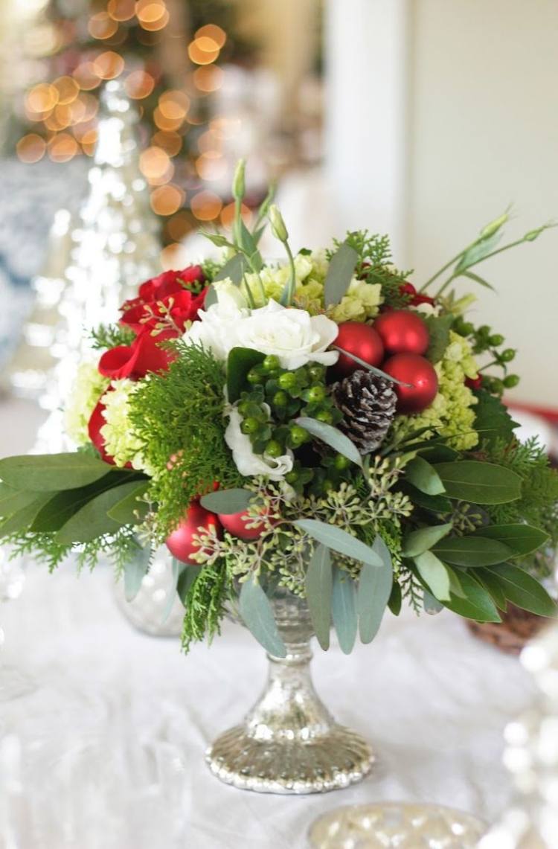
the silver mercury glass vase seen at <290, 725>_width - 132 mm
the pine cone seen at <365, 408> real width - 32 mm
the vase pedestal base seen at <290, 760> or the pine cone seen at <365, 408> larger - the vase pedestal base
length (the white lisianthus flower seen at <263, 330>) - 82 mm
